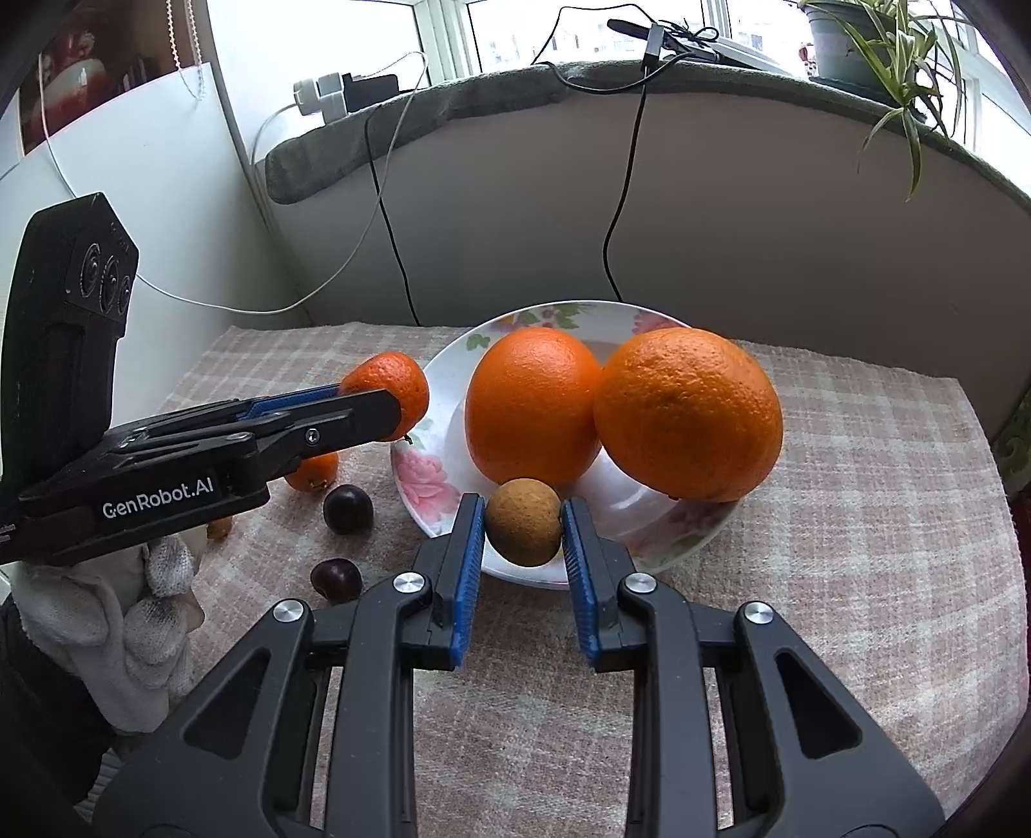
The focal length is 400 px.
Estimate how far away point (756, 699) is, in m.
0.044
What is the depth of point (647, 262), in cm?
35.1
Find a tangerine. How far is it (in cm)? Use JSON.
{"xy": [689, 417], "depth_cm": 10.7}
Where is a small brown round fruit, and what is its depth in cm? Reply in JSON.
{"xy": [524, 530], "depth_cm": 10.9}
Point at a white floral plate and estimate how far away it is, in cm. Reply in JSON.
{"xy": [660, 530], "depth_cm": 14.5}
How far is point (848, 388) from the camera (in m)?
0.199
